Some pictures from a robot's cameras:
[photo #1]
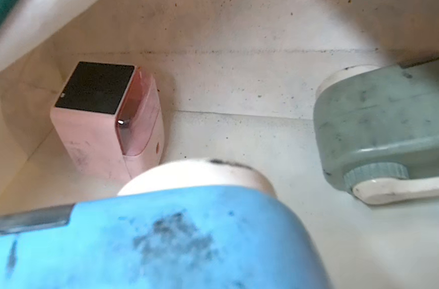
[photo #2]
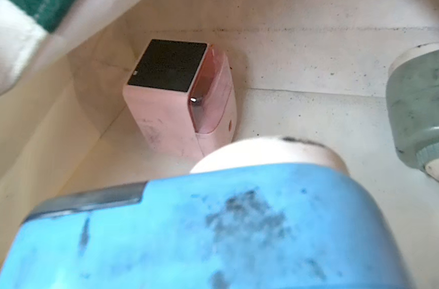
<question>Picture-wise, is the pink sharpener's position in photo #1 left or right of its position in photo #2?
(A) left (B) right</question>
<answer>(A)</answer>
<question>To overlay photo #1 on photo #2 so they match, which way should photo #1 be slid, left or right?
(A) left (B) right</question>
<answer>(B)</answer>
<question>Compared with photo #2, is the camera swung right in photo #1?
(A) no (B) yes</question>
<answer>(B)</answer>
